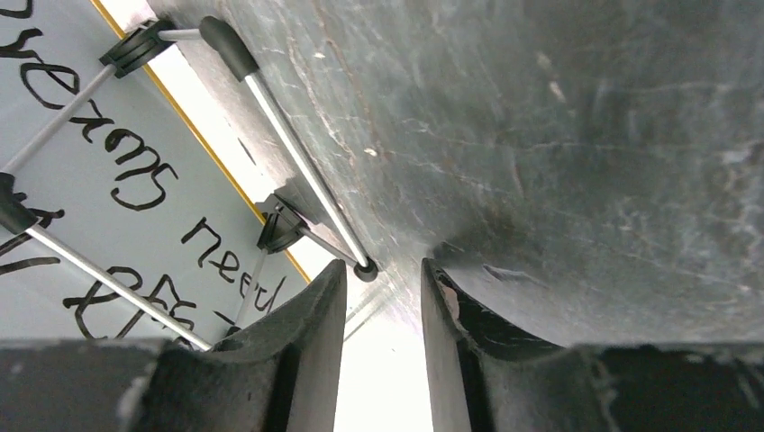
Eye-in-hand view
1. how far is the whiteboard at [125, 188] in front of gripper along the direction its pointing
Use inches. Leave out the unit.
2.8
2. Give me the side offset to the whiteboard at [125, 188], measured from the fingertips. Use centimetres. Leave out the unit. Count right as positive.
-14.6
